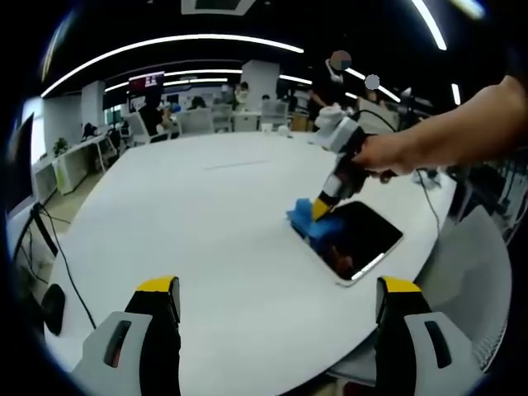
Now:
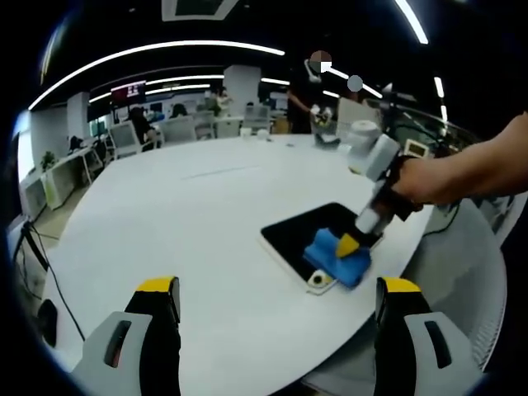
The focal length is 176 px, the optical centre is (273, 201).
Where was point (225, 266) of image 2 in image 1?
[253, 255]
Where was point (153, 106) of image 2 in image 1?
[169, 98]
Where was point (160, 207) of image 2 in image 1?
[182, 195]
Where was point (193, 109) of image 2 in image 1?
[210, 102]
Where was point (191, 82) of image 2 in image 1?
[209, 76]
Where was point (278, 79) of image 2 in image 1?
[296, 77]
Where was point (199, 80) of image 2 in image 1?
[216, 74]
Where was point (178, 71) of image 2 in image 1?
[196, 64]
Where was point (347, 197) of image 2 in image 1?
[367, 197]
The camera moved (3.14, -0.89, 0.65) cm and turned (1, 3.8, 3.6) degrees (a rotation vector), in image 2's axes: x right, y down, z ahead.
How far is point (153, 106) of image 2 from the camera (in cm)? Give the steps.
Same point in image 1: (169, 98)
Lens distortion: too large to triangulate
Depth by eye ≈ 387.6 cm
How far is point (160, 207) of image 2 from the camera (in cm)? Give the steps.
Same point in image 1: (182, 195)
Lens distortion: too large to triangulate
Depth by eye ≈ 37.2 cm
